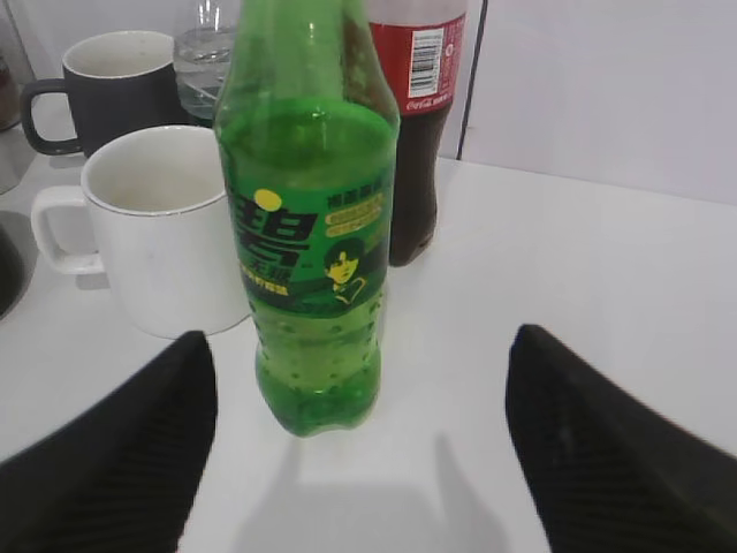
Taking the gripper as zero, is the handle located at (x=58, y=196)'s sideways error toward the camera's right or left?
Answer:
left
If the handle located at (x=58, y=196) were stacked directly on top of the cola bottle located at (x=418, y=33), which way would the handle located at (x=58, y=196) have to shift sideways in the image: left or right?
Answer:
right
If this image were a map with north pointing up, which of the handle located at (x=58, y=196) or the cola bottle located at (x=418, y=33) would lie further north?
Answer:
the cola bottle
